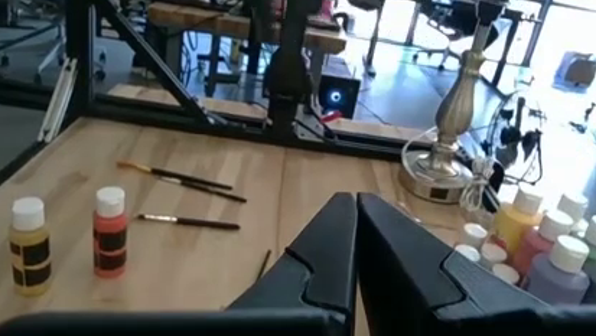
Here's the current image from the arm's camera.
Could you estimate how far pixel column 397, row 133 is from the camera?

approximately 0.99 metres

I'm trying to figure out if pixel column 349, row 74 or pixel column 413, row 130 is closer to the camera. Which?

pixel column 413, row 130

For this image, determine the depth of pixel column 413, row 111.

approximately 3.43 metres

